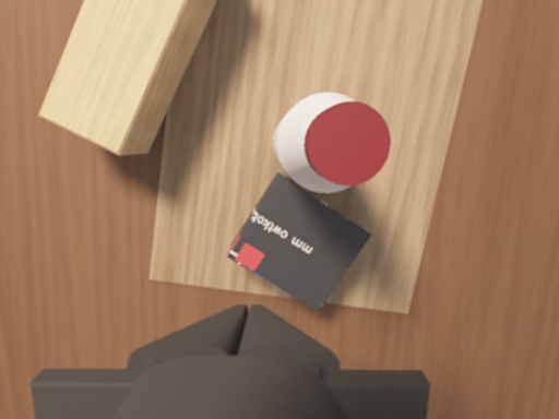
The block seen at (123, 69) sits 20.4 centimetres from the camera.
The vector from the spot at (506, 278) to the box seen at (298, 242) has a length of 18.7 centimetres.
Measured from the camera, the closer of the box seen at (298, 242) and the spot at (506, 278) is the box seen at (298, 242).
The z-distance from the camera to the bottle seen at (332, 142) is 12.8 centimetres.
